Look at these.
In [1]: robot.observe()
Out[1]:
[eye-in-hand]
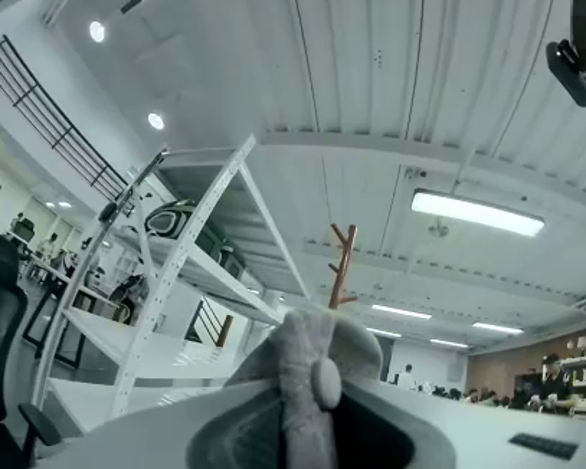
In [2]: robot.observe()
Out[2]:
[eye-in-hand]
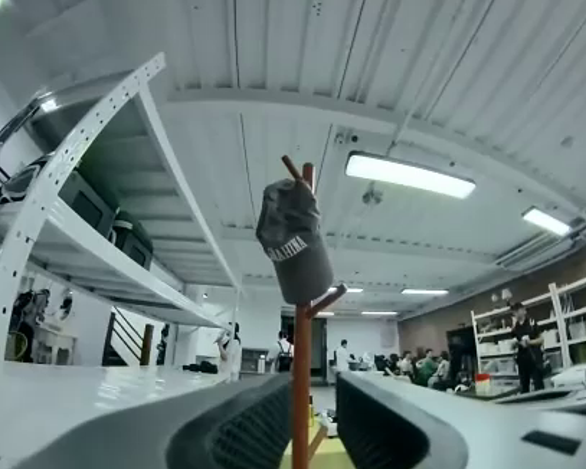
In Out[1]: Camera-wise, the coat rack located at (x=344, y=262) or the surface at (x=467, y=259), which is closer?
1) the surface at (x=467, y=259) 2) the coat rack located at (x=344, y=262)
2) the coat rack located at (x=344, y=262)
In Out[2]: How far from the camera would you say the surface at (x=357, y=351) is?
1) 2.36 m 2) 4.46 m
2) 4.46 m
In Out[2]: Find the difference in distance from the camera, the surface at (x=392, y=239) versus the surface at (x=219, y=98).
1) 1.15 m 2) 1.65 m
2) 1.65 m
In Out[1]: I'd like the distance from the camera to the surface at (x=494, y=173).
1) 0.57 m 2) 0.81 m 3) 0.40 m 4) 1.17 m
4) 1.17 m
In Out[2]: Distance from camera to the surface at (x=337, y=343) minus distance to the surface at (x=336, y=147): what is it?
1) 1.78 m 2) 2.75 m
2) 2.75 m
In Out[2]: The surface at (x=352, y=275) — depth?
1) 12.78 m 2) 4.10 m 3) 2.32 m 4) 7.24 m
2) 4.10 m
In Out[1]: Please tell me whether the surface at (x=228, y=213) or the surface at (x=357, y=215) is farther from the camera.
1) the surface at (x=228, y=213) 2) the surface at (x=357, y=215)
2) the surface at (x=357, y=215)
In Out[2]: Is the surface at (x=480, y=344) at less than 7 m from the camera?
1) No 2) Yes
2) Yes
